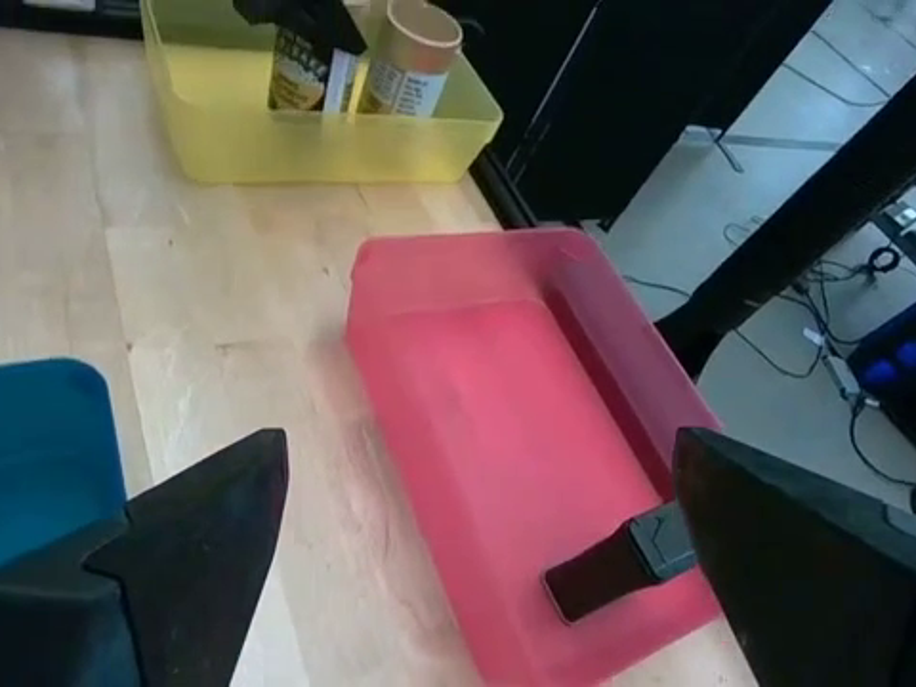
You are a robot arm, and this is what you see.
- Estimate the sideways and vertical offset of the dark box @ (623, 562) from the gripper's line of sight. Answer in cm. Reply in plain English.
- You'd go 8.5 centimeters to the right and 14.3 centimeters down.
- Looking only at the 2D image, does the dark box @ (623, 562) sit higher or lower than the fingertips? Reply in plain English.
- In the 2D image, the dark box @ (623, 562) appears lower than the fingertips.
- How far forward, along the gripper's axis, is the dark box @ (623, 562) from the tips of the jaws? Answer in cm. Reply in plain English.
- 14.3 centimeters along the approach axis.
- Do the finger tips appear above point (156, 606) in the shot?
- Yes.
